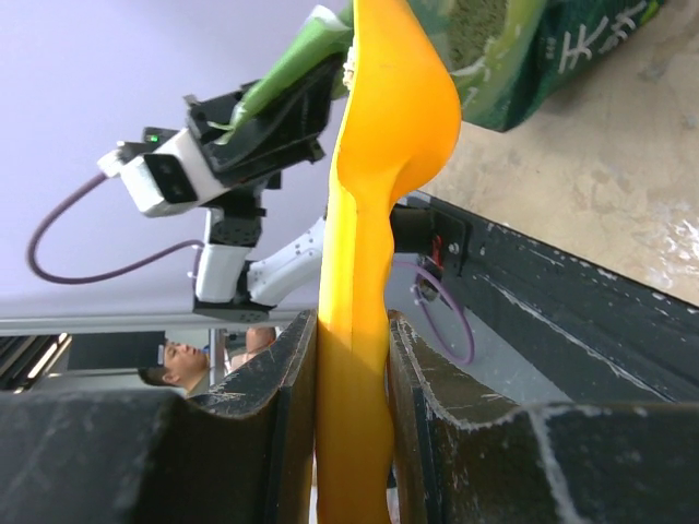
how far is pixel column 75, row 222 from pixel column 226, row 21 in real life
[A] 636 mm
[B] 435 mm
B
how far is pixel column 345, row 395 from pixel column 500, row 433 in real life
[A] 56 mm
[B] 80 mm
B
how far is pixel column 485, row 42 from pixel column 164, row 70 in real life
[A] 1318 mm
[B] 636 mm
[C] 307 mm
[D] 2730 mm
B
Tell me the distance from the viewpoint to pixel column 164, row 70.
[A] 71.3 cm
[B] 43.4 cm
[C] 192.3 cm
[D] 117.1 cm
A
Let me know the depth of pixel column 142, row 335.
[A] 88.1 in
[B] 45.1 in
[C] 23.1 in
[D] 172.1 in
B
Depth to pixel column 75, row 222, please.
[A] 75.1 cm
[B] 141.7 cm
A
